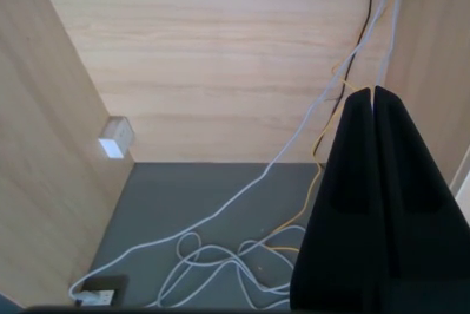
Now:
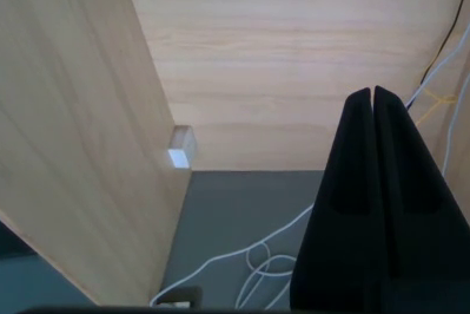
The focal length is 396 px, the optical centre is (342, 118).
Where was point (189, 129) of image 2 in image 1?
[123, 119]
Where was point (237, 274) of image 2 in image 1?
[165, 263]
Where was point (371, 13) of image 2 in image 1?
[285, 3]
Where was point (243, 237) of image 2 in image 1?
[176, 228]
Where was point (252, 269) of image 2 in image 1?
[180, 259]
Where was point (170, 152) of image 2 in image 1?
[101, 143]
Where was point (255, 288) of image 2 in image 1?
[180, 278]
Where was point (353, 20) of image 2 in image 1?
[269, 10]
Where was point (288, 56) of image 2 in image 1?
[209, 46]
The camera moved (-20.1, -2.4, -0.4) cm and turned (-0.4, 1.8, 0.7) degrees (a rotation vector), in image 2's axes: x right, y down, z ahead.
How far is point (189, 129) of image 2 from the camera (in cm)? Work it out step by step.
Match in image 1: (123, 119)
Lens distortion: small
With the camera's turn undone = (123, 119) rotated by (0.4, -1.8, -0.7) degrees = (106, 119)
Shift in x = 106 - 189 = -83 px
Pixels from centre = 106 - 342 = -236 px
Depth = (focal length * move right - pixels from centre * move ahead) / shift = (396 * (-20.1) - (-236) * (-0.4)) / (-83) = (-7959.6 - 94.4) / (-83) = -8054 / (-83) = 97.0 cm
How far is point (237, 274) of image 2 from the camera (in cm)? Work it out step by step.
Match in image 1: (165, 263)
Lens distortion: small
With the camera's turn undone = (165, 263) rotated by (0.4, -1.8, -0.7) degrees = (152, 264)
Shift in x = 152 - 237 = -85 px
Pixels from centre = 152 - 342 = -190 px
Depth = (focal length * move right - pixels from centre * move ahead) / shift = (396 * (-20.1) - (-190) * (-0.4)) / (-85) = (-7959.6 - 76) / (-85) = -8035.6 / (-85) = 94.5 cm
